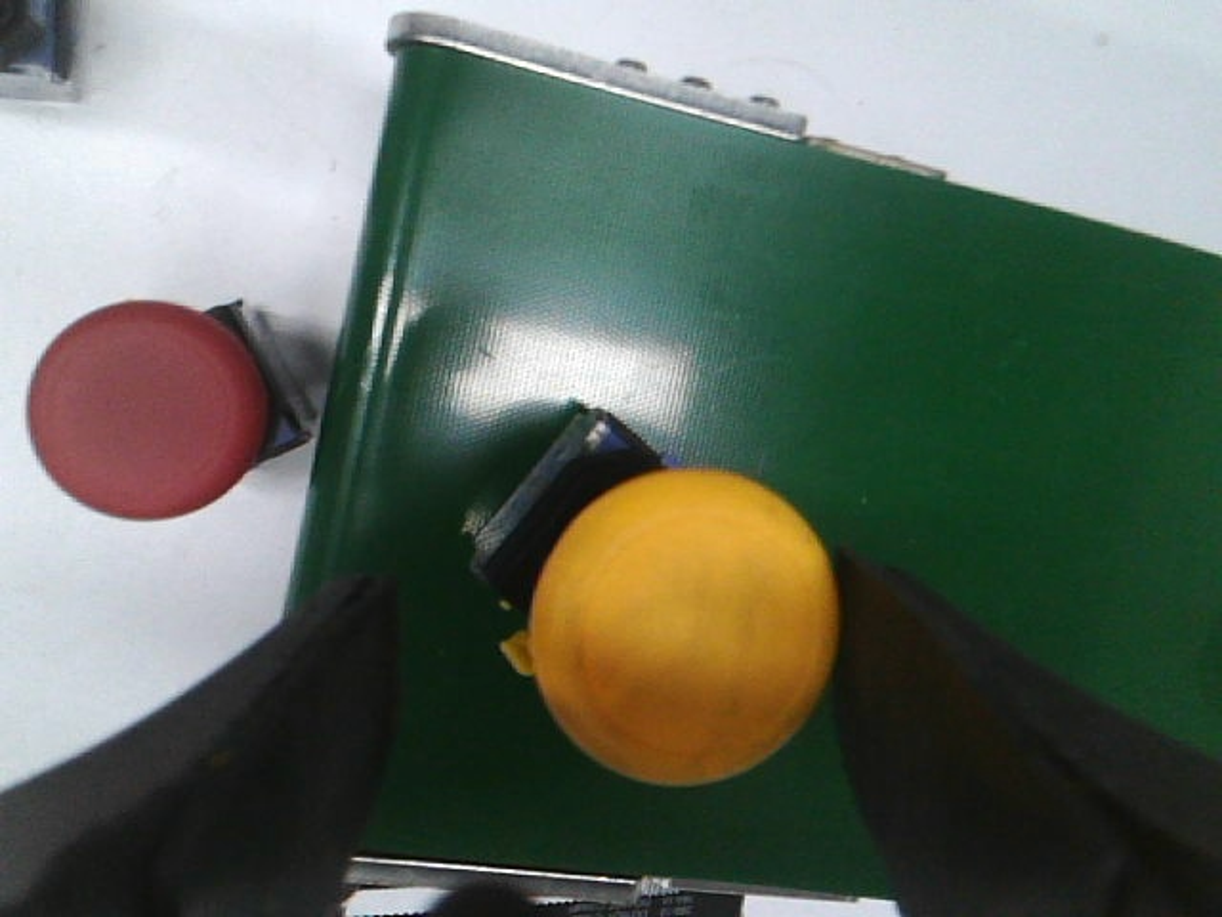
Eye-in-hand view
Input: will need to grip the yellow dome-capped push button @ (x=682, y=623), how wide is it
[A] 355 millimeters [B] 87 millimeters [C] 176 millimeters [D] 43 millimeters
Output: D
Input: closer one? the white worktop / the yellow dome-capped push button @ (x=682, y=623)
[A] the white worktop [B] the yellow dome-capped push button
Output: B
Input: Which is the far one, the green conveyor belt or the red dome-capped push button @ (x=146, y=405)?
[A] the green conveyor belt [B] the red dome-capped push button
Output: A
Input: Estimate the true distance between the red dome-capped push button @ (x=146, y=405) and the white worktop @ (x=174, y=213).
[A] 21 millimeters [B] 42 millimeters [C] 10 millimeters [D] 87 millimeters
Output: D
